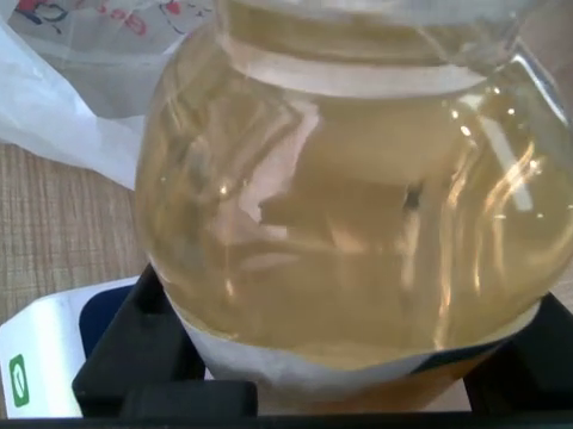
Q: In this image, which is closer: pixel (114, 106) or pixel (100, 257)?
A: Pixel (100, 257)
Q: Which one is closer up, pixel (38, 224) or pixel (79, 119)?
A: Pixel (79, 119)
Q: Depth-wise, pixel (14, 228) or pixel (134, 98): which comes first?
A: Pixel (14, 228)
Q: Find the distance between pixel (79, 119) and pixel (100, 257). Use millimetres. Roughly is fine. Say it as you would aloud.
A: Eighty-six millimetres
Q: Range to pixel (0, 105)? Use millimetres. Roughly is fine. Say it as you would aloud.
A: One hundred forty-three millimetres
